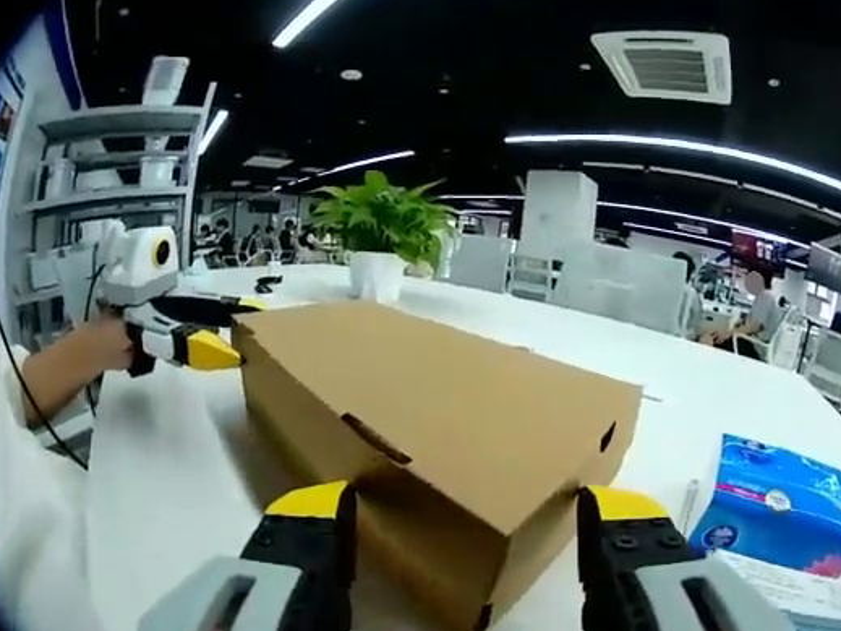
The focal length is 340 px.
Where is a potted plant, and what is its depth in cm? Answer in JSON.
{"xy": [389, 224], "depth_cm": 77.8}
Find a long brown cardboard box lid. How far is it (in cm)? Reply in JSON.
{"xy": [498, 425], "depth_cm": 12.6}
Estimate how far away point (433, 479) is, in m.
0.094
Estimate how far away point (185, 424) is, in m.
0.231
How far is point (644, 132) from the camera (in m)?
2.941
